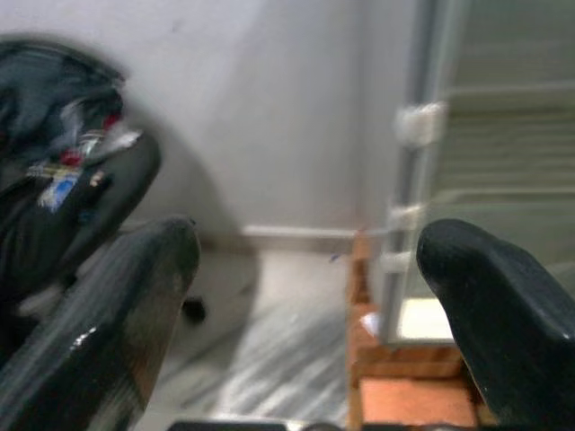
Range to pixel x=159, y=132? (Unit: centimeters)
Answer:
92.4 cm.
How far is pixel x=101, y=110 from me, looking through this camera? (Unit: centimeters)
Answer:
72.1 cm.
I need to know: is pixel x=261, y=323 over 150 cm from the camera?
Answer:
No.
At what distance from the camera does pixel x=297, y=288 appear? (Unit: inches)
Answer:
39.8 in.
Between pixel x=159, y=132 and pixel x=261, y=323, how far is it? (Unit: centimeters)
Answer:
55.7 cm.
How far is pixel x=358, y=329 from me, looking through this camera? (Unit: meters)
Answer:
0.705 m.
